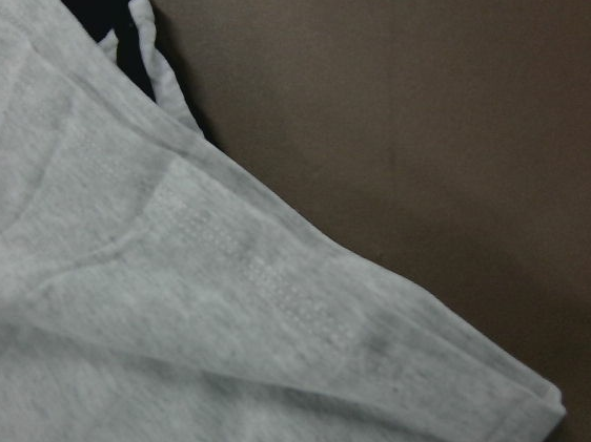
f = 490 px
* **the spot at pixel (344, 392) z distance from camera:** 0.146 metres
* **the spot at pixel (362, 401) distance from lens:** 0.147 metres
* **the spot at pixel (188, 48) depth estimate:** 0.178 metres
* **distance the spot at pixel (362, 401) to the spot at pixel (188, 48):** 0.136 metres
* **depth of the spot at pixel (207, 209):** 0.157 metres
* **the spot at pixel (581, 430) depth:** 0.144 metres
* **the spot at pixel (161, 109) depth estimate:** 0.163 metres
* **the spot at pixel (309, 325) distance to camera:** 0.145 metres
